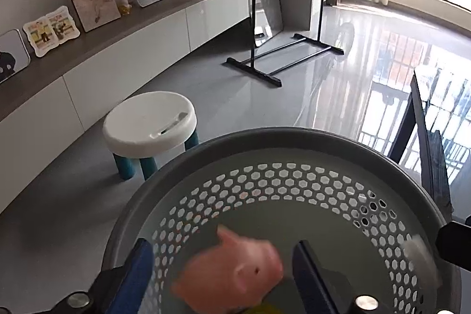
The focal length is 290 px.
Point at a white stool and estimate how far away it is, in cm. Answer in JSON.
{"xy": [151, 124], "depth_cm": 72.4}
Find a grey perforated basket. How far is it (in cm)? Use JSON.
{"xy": [270, 138], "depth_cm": 27.2}
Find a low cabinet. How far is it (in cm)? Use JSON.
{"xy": [33, 109], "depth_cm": 56.0}
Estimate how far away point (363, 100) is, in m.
1.146
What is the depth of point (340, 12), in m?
2.101
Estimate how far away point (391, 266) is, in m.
0.238
